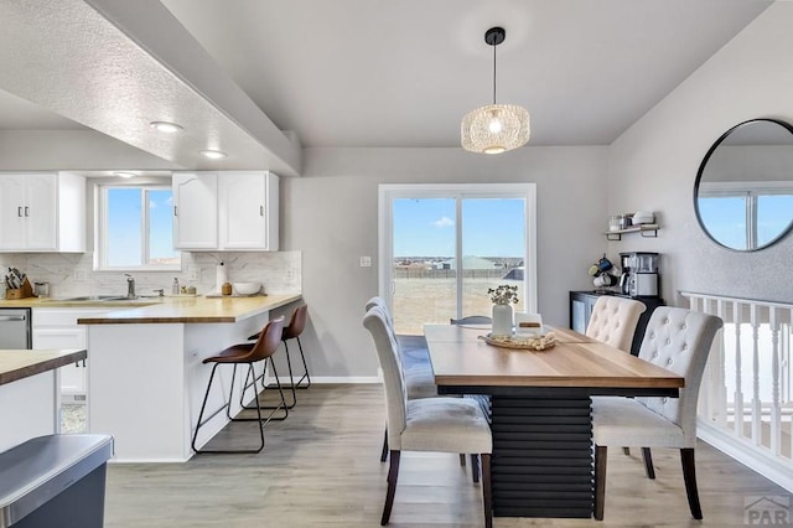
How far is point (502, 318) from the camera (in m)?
2.309
